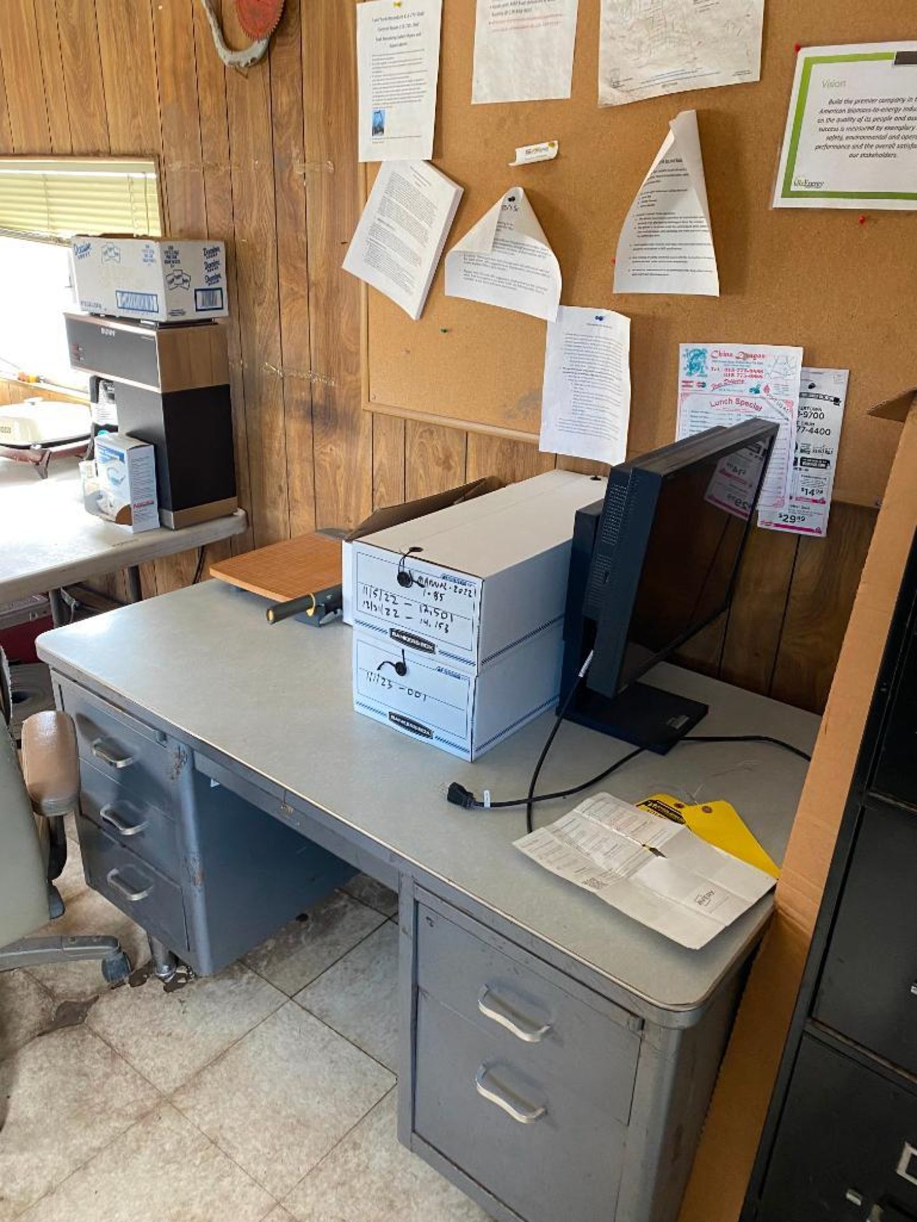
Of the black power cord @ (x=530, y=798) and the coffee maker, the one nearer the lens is the black power cord.
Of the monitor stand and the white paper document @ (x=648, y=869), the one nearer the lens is the white paper document.
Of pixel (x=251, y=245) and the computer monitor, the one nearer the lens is the computer monitor.
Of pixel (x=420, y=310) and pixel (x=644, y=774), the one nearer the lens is pixel (x=644, y=774).
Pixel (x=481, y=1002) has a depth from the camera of 1.62 metres.
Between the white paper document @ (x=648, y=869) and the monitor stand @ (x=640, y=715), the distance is 0.38 metres.
